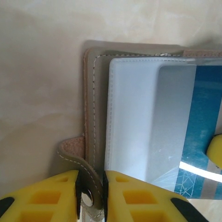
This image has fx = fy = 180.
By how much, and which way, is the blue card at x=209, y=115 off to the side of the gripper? 6.7cm right
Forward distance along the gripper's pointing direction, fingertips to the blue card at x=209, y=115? 2.3cm
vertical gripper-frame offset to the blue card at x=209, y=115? 2.5cm up
